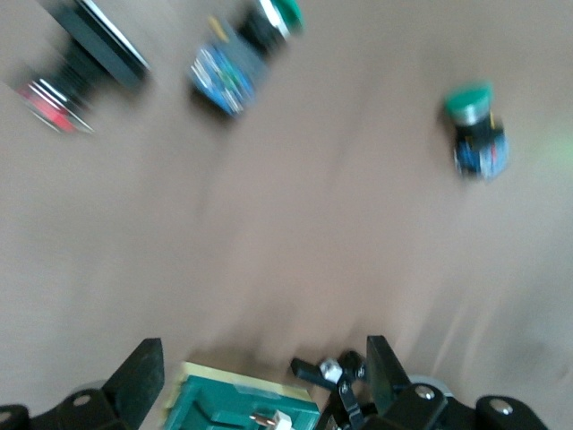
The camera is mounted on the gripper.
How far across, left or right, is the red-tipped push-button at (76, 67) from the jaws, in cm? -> Left 10.1 cm.
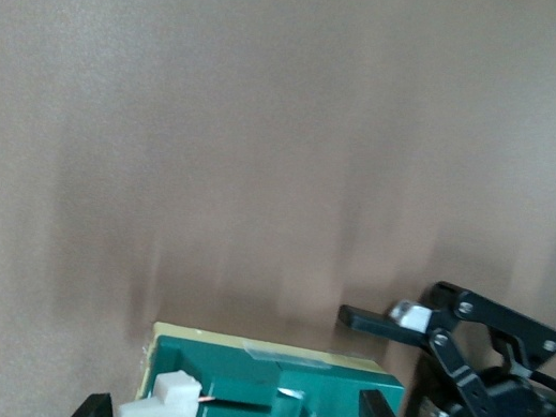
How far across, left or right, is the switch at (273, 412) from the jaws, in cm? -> Right 1.5 cm.
